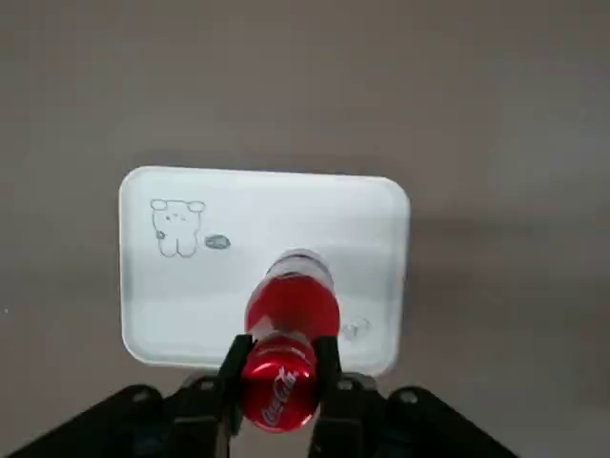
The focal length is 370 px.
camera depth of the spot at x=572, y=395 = 43 cm
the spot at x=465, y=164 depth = 40 cm
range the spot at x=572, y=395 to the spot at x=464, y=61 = 40 cm
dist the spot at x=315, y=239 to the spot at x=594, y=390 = 37 cm
